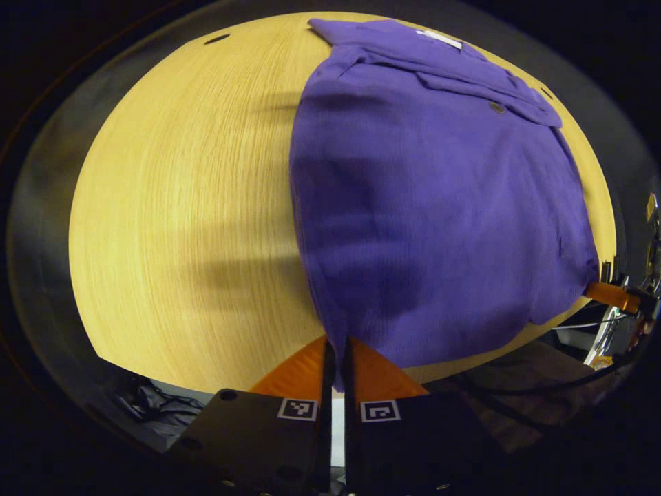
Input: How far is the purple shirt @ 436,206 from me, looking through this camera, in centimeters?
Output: 14.1 cm
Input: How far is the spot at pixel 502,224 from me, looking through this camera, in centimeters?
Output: 14.0 cm
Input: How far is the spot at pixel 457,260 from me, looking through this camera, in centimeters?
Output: 14.2 cm
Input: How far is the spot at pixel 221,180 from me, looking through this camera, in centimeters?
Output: 15.7 cm
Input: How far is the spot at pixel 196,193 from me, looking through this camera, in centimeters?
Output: 15.6 cm
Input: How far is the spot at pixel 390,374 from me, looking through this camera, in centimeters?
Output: 8.5 cm
